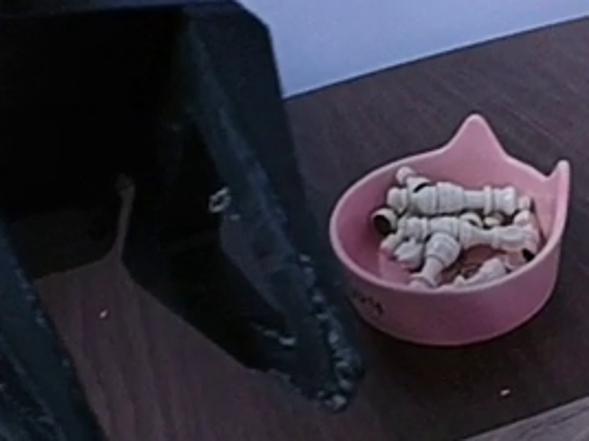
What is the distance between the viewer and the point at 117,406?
0.386 m

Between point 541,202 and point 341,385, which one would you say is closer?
point 341,385

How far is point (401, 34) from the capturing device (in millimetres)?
692

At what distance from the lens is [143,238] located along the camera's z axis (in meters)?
0.168

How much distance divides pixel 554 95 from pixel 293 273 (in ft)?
1.611

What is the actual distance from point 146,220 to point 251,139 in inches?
1.72

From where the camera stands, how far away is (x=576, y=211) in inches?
17.22

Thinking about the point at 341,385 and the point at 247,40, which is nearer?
the point at 341,385

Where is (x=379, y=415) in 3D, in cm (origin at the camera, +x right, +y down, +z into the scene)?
(4.0, 9.3, 34.6)

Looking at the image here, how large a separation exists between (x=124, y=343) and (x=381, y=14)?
0.406 m

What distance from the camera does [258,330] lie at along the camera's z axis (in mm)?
139

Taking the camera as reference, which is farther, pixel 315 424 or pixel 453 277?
pixel 453 277

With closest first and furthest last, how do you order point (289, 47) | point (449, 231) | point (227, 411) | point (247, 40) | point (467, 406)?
point (247, 40) < point (467, 406) < point (227, 411) < point (449, 231) < point (289, 47)

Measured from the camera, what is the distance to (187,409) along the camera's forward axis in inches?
14.74

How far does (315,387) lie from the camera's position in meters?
0.128

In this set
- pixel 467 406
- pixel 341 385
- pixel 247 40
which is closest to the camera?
pixel 341 385

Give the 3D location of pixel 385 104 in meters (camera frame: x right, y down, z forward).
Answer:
(0.073, -0.094, 0.593)

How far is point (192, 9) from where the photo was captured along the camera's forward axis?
143mm

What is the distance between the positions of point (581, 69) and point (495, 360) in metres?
0.333

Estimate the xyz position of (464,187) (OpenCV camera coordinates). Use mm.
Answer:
(102, -20, 441)

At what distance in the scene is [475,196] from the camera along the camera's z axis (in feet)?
1.364

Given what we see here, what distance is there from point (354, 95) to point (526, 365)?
1.062ft

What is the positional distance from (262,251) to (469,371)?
9.93 inches
